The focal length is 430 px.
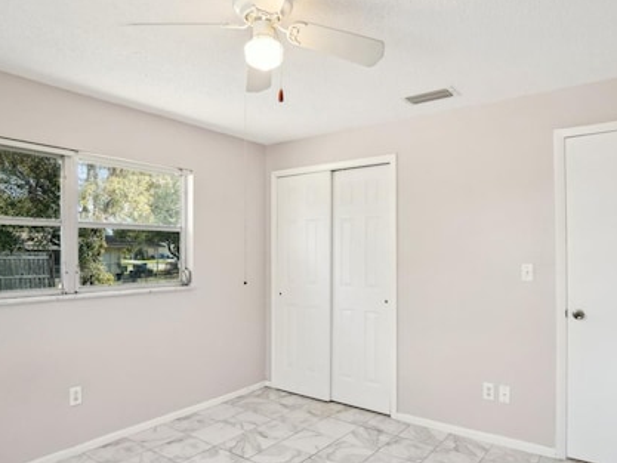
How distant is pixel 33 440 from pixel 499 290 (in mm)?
3155

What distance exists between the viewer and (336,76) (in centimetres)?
266

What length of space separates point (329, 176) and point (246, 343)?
1.75 m

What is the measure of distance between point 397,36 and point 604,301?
1.98 m

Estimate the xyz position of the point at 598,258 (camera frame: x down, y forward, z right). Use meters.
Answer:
(0.17, 2.61, 1.77)

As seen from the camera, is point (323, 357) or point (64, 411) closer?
point (64, 411)

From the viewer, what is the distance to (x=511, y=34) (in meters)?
2.14

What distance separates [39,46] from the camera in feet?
7.57

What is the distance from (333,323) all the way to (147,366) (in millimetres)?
1581

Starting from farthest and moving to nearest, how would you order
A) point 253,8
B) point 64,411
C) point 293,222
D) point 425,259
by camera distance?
point 293,222, point 425,259, point 64,411, point 253,8

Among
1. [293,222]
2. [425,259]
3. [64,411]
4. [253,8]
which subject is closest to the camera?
[253,8]

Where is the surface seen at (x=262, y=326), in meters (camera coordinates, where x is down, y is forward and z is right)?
(0.95, 4.25, -0.45)

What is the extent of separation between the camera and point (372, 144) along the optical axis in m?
3.64

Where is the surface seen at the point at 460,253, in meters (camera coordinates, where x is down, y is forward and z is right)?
(0.17, 3.14, 1.12)

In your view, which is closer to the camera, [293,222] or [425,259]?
[425,259]

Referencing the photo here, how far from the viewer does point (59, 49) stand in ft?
7.69

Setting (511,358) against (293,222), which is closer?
(511,358)

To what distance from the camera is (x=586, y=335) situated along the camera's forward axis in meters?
2.63

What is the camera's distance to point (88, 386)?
2.90 m

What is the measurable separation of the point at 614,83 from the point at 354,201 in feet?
6.34

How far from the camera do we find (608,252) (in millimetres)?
2575

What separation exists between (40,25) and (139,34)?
0.44m

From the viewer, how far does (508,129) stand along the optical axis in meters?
2.99
